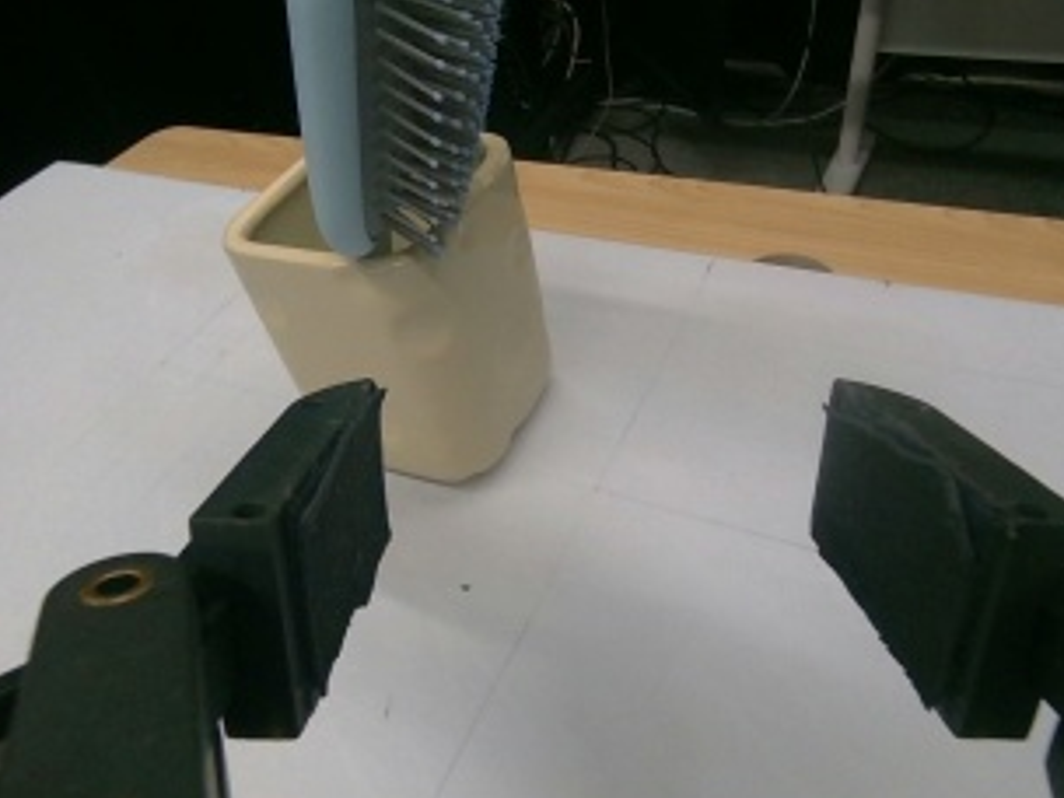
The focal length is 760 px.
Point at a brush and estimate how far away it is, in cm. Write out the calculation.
Pixel: (386, 110)
Opposite edges: (302, 127), (484, 127)
Span in the image = 484 − 302 = 182 px
Real span ≈ 4.3 cm
Depth = focal length × real span / span in the image = 760 × 4.3 / 182 = 18.0 cm
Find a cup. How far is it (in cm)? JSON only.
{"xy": [404, 327], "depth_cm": 23.3}
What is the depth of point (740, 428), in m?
0.295
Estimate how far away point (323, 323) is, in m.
0.242
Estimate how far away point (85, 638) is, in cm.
6.2
